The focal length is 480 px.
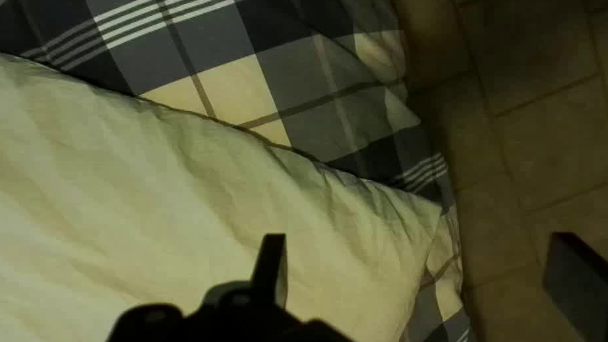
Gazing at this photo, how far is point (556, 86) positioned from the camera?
1.29 m

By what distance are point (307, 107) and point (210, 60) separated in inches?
5.16

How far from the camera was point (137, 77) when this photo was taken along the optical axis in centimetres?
59.5

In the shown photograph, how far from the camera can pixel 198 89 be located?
59.9 cm

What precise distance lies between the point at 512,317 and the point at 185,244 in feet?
4.14

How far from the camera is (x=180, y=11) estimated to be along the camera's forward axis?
0.58 metres

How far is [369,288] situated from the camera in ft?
1.93

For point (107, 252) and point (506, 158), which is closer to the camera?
point (107, 252)

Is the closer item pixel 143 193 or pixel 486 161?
pixel 143 193

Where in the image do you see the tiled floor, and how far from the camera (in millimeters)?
(536, 101), 1307 millimeters

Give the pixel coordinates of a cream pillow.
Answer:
(121, 213)

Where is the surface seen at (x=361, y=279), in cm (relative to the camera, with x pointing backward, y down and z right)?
(-58.6, 13.4, 7.1)

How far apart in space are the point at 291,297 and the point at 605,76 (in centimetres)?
116.5

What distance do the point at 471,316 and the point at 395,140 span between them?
3.333 feet

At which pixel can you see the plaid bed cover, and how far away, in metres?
[167, 49], 0.590 metres

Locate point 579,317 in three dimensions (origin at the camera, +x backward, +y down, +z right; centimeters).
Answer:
(-13.4, 4.2, 7.9)

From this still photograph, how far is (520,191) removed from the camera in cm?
137.1

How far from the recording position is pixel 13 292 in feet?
1.91

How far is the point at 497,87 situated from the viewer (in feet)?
4.27

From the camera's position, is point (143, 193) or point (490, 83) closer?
point (143, 193)
